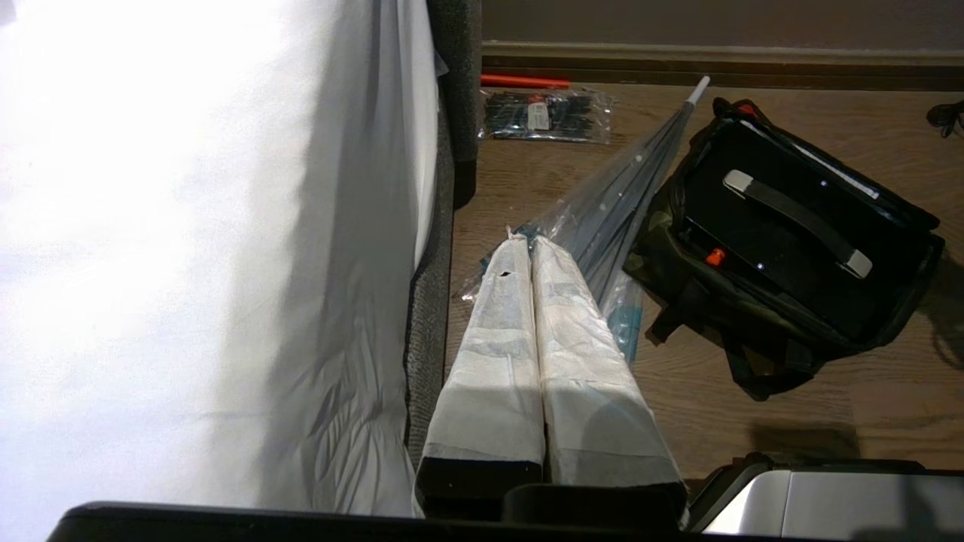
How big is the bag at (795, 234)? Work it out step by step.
Physical span ≈ 29.2 cm
Edges: (724, 348), (840, 163)
Span in the image = √((840 − 724)² + (348 − 163)²) = 218 px
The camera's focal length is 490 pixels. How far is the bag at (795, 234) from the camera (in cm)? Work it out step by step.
Distance from the camera = focal length × physical span / span in the image = 490 × 29.2 / 218 = 65.6 cm
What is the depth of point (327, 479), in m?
0.20
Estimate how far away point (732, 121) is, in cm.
66.9
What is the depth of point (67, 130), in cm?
16.6
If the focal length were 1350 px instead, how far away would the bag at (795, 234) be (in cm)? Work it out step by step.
Distance from the camera = focal length × physical span / span in the image = 1350 × 29.2 / 218 = 180.8 cm
